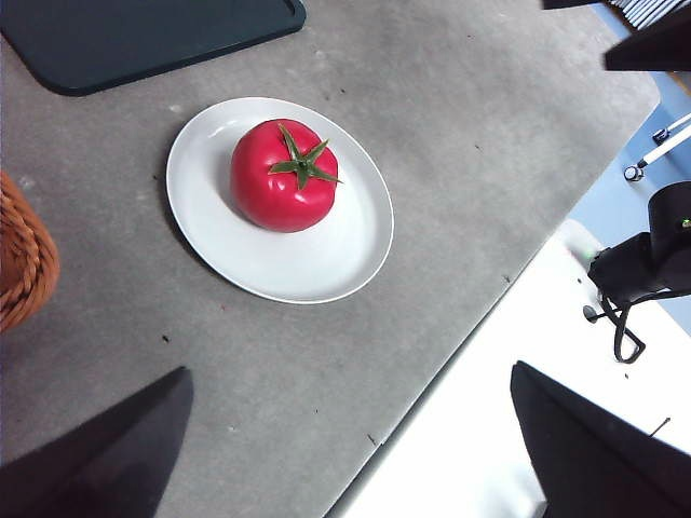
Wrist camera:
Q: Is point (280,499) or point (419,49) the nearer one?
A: Point (280,499)
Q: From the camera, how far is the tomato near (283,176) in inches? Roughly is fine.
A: About 14 inches
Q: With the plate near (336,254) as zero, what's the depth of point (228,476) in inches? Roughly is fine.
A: About -4 inches
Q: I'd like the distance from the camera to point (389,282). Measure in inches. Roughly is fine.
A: About 17 inches
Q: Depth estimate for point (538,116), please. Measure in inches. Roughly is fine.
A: About 25 inches
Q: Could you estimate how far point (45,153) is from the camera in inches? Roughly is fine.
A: About 13 inches
